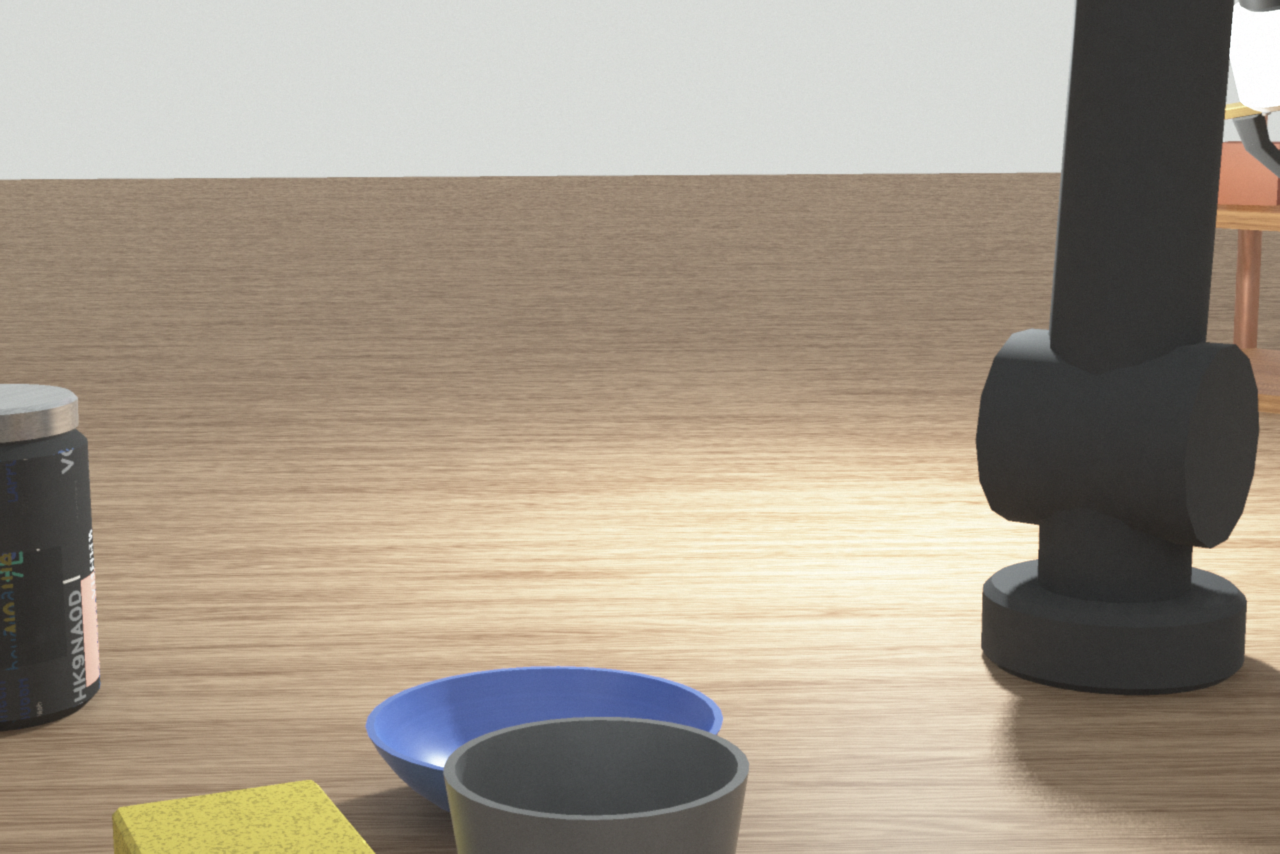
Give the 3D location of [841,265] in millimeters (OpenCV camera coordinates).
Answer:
(271, -217, 2751)

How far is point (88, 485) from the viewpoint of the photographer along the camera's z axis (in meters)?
0.849

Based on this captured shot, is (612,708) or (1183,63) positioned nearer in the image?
(612,708)

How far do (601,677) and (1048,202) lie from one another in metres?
3.343

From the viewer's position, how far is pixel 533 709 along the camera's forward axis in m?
0.794

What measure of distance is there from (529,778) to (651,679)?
0.216 meters

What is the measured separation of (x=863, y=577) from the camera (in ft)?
3.516

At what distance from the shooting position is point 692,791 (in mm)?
568

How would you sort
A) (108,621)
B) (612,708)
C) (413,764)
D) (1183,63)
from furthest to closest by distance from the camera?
(108,621), (1183,63), (612,708), (413,764)

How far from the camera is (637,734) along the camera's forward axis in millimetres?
578

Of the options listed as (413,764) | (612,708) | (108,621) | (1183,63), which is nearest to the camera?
(413,764)

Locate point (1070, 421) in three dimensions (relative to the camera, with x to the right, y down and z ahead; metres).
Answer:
(0.184, -0.002, 0.872)

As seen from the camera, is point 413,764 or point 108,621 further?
point 108,621

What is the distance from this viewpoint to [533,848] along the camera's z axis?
50.8 cm

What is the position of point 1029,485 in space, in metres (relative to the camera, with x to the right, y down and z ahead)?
(0.169, 0.025, 0.889)

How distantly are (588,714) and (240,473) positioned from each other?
2.035 ft

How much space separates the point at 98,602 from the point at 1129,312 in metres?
0.525

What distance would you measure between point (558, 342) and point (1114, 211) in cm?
116.2

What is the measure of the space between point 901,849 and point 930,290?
5.858ft

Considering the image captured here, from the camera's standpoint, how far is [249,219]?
364.4 centimetres

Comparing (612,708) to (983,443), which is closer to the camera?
(612,708)

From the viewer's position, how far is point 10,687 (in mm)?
821

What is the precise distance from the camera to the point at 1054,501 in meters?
0.889
